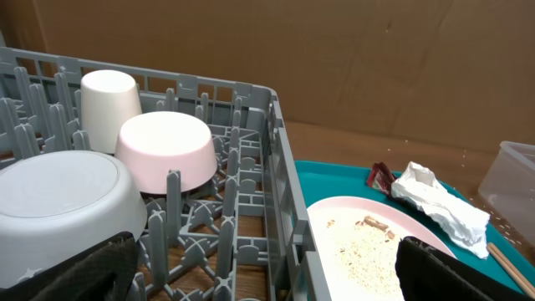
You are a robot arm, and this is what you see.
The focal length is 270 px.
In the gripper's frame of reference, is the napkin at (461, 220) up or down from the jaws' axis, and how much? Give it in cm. 17.2 centimetres down.
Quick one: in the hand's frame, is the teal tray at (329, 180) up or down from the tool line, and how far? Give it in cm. 16.4 centimetres down.
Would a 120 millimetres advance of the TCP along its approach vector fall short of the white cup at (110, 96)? Yes.
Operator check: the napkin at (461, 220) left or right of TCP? Right.
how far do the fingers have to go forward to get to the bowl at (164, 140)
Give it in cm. About 18.8 centimetres.
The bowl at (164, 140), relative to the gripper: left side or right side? Left.
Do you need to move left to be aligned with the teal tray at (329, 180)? No.
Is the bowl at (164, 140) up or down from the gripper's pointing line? Down.
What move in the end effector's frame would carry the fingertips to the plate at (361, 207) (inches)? 4.8 inches to the right, then 5.8 inches down, then 8.4 inches forward.
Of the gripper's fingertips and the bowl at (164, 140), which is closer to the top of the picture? The bowl at (164, 140).
